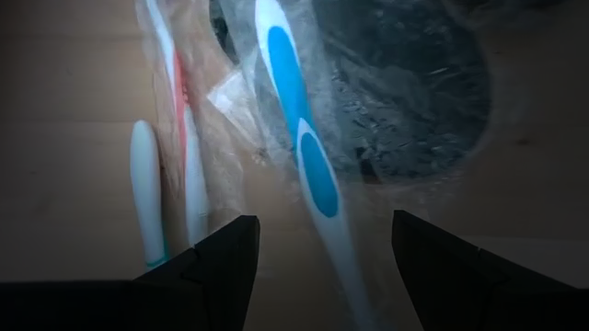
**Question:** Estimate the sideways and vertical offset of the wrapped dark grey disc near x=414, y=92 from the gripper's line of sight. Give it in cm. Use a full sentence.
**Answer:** The end effector points straight at the wrapped dark grey disc near x=414, y=92 after shifting 3.9 cm to the right and 4.3 cm up.

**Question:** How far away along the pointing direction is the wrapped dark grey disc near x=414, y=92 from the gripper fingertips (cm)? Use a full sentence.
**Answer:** The remaining forward travel before the fingers are even with the wrapped dark grey disc near x=414, y=92 is 3.2 cm.

